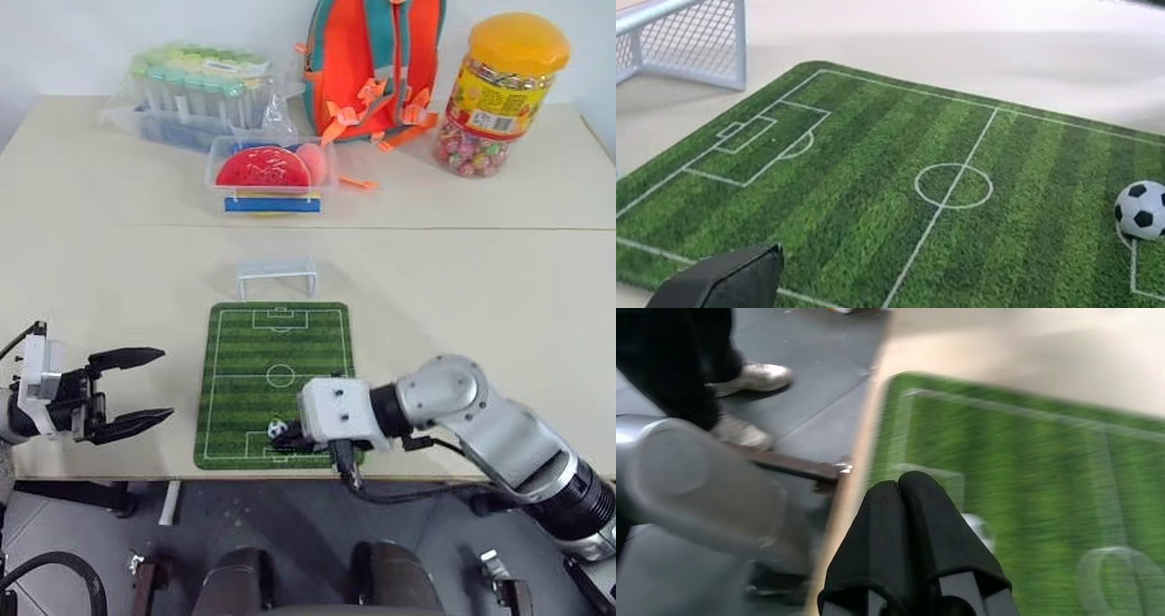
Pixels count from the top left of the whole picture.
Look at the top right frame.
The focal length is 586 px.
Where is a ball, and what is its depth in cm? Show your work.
Pixel: (1146, 209)
Edge pixels: (1146, 179), (1146, 238)
Span in the image = 238 - 179 = 59 px
Actual span ≈ 2.3 cm
Distance from the camera = focal length · actual span / span in the image = 586 · 2.3 / 59 = 22.8 cm
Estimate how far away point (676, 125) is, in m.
0.264
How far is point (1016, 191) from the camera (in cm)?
24.1
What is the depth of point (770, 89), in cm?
30.2
